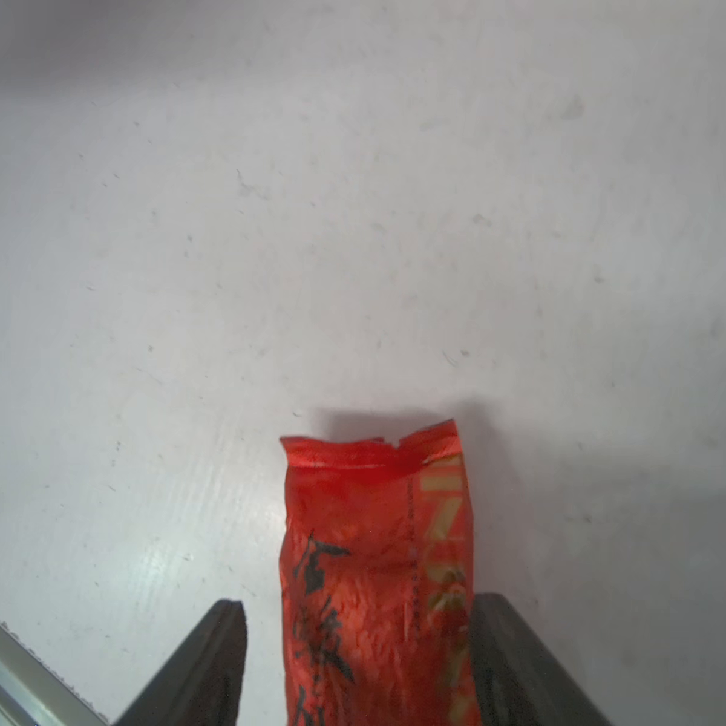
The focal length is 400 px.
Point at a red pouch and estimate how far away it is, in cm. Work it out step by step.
Position in the image: (376, 548)
Opposite edges: (281, 580), (471, 573)
Size in pixels = √((471 - 281)² + (580 - 573)²) = 190 px
True size ≈ 4.9 cm
Depth = focal length · true size / size in pixels = 400 · 4.9 / 190 = 10.3 cm
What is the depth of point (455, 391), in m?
0.125
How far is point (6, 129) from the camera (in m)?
0.206
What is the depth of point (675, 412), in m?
0.107
